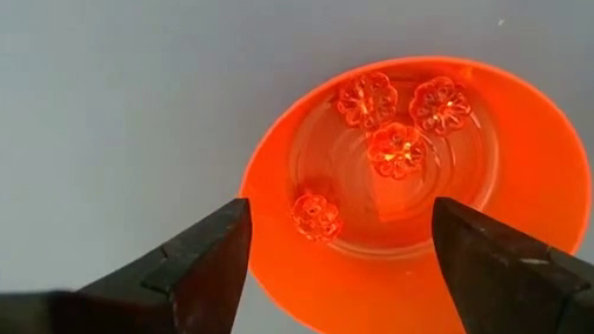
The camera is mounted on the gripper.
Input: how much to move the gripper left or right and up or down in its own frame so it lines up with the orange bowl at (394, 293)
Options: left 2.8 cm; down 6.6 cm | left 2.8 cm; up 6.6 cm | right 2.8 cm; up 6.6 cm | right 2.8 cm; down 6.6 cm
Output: right 2.8 cm; down 6.6 cm
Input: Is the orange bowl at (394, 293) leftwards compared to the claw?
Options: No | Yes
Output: No
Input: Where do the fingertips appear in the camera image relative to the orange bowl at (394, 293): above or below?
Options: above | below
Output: above
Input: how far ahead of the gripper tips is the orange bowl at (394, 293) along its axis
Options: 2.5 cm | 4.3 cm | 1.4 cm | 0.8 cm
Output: 4.3 cm
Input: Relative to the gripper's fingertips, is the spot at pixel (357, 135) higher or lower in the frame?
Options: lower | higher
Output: higher
